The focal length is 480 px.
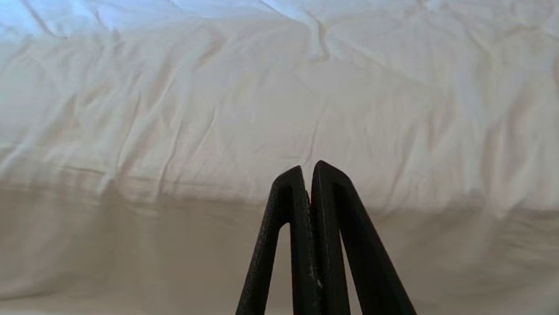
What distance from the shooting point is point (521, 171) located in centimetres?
43.1

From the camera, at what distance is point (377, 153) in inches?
17.60

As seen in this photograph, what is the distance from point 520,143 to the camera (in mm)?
446

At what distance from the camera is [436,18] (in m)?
0.64

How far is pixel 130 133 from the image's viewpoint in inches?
18.68

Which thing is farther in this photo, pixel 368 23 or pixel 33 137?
pixel 368 23

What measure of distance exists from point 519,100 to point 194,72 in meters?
0.34

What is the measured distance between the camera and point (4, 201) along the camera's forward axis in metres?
0.49

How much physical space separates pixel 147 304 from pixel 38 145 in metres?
0.22

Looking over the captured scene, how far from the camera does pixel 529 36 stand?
0.59 m

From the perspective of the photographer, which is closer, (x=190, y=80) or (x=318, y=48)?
(x=190, y=80)

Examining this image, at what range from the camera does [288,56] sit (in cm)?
56.6

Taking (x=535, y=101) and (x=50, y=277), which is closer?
(x=535, y=101)

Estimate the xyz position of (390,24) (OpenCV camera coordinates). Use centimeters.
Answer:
(13.8, -16.7, 63.0)

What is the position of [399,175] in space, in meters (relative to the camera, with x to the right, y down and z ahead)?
(0.106, 0.016, 0.434)

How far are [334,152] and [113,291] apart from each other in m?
0.31

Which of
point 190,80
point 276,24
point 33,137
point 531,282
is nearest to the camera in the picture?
point 531,282

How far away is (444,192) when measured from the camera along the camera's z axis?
426 millimetres

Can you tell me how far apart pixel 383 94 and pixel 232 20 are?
9.79 inches

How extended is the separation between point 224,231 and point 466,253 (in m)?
0.23

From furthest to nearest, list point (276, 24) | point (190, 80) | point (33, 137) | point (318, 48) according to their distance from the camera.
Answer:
point (276, 24), point (318, 48), point (190, 80), point (33, 137)

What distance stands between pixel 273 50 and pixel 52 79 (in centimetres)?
25.0

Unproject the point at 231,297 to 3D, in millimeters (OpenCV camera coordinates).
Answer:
(-55, 156, 523)
